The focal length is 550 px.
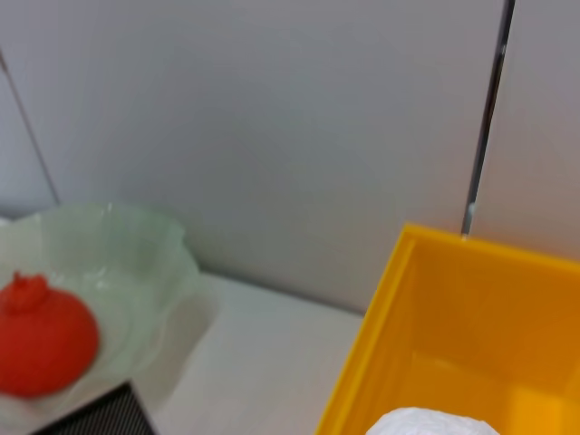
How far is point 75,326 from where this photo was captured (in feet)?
1.36

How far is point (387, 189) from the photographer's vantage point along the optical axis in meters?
0.39

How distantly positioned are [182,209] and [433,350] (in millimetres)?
245

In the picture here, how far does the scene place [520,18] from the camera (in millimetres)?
294

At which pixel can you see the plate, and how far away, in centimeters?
(135, 262), 49.7 centimeters

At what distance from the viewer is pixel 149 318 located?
1.523ft

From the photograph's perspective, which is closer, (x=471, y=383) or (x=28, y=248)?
(x=471, y=383)

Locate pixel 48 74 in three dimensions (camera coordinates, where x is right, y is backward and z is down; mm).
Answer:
(-205, -459, -119)

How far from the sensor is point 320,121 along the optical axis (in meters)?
0.38

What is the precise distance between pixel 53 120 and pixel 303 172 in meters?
0.24

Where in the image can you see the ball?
[434, 424]

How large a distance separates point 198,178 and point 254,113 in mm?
91

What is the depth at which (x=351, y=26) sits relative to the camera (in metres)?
0.33

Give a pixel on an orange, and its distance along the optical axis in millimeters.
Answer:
(41, 335), 395 millimeters

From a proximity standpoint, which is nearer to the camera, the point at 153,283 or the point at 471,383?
the point at 471,383

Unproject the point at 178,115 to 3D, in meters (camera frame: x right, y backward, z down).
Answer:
(-0.092, -0.433, -0.081)

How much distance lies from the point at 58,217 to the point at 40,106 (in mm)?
99

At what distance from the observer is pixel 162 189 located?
490mm

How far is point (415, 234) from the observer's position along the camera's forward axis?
354mm

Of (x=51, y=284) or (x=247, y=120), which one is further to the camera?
(x=51, y=284)
